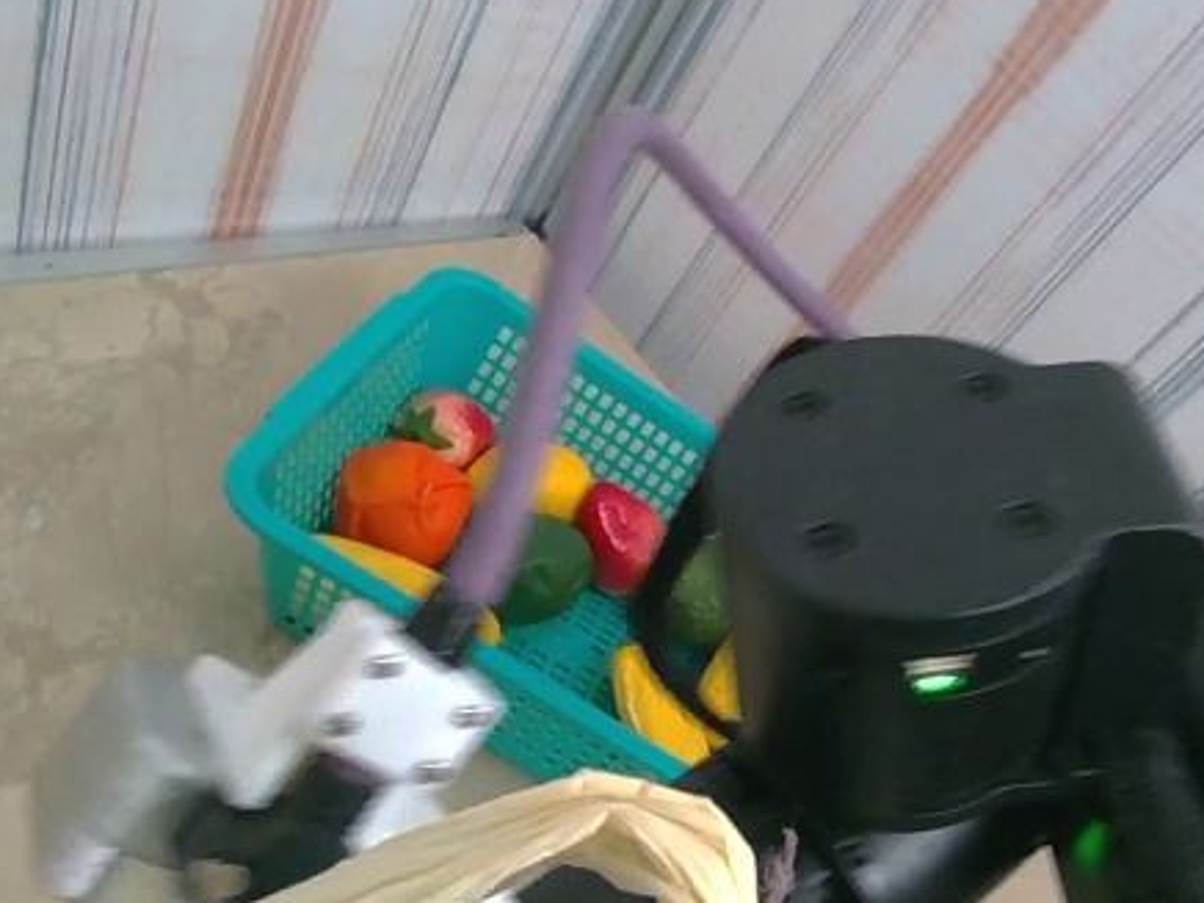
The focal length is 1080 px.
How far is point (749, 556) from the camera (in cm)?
14.4
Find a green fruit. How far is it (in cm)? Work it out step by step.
Pixel: (556, 559)
Opposite edges: (532, 622), (568, 526)
Apparent size = √((568 − 532)² + (622 − 526)²) = 103 px
Actual size ≈ 5.9 cm
Distance from the camera = focal length × actual size ÷ apparent size = 1080 × 5.9 ÷ 103 = 61.9 cm
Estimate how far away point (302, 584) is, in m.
0.51
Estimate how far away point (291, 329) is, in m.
0.70
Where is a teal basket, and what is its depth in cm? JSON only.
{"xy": [451, 332], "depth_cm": 66.0}
